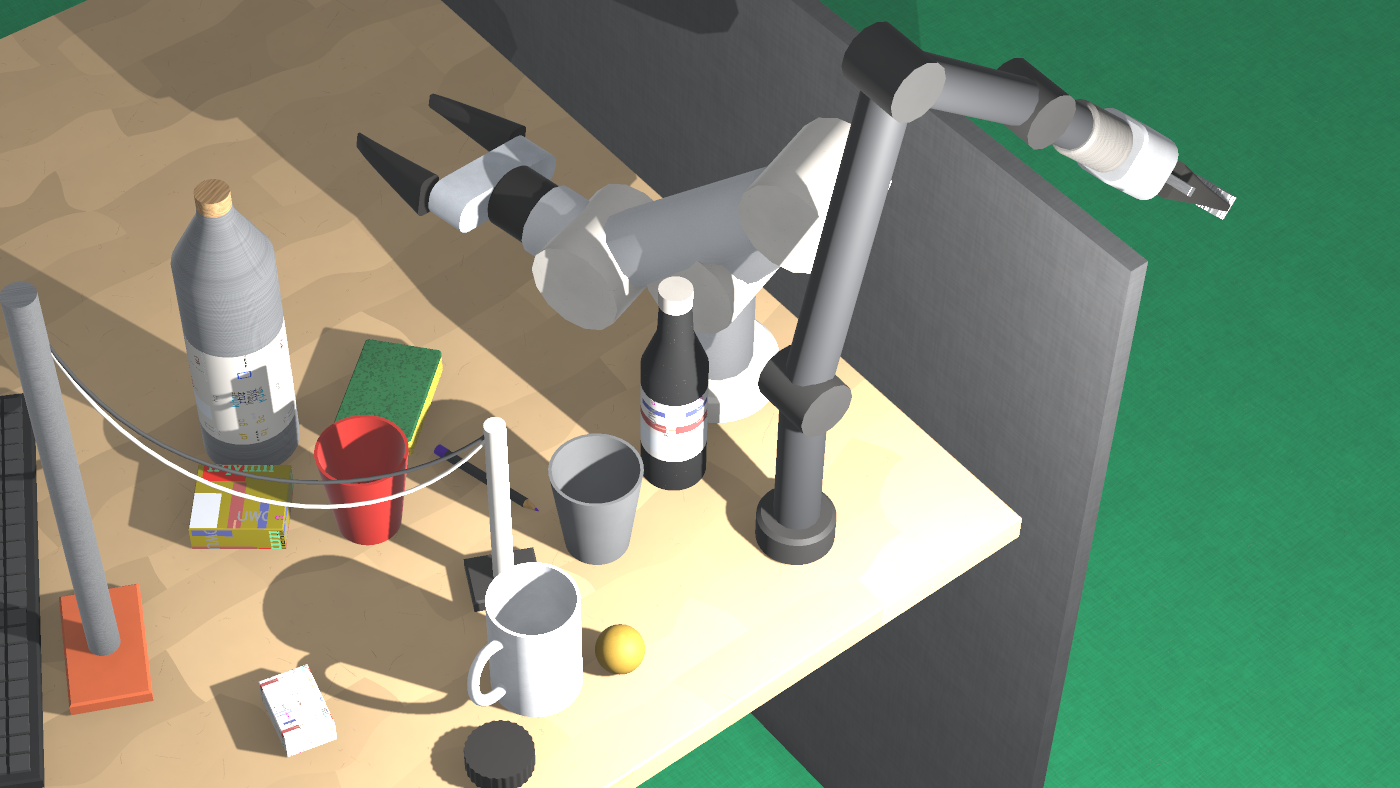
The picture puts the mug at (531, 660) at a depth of 2.21m.
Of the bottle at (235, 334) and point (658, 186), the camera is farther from point (658, 186).
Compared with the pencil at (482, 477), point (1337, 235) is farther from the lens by 1.46m.
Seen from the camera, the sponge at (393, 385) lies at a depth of 2.48m.
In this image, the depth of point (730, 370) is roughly 2.47m.
